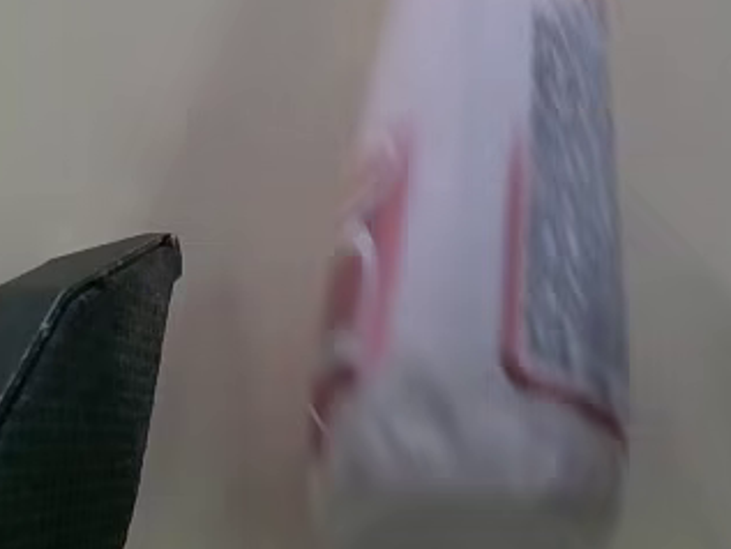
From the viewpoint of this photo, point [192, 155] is 0.140 metres away.
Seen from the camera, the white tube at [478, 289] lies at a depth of 0.092 metres.
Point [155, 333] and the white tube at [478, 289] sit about 0.033 metres from each other.
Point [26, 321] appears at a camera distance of 0.072 metres.
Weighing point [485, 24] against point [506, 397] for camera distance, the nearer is point [506, 397].
